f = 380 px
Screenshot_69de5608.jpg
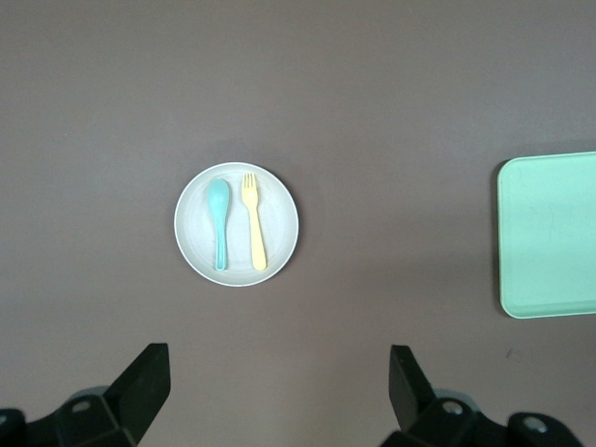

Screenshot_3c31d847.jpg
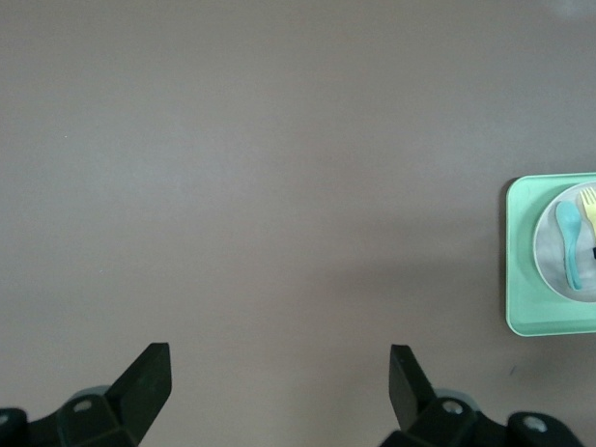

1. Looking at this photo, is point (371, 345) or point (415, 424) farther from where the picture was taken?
point (371, 345)
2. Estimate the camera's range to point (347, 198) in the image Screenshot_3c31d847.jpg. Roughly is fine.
59 centimetres
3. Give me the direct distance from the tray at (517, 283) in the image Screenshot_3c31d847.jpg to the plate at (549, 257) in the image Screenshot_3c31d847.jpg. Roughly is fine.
6 centimetres
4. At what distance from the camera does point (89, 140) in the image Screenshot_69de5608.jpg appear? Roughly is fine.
61 centimetres
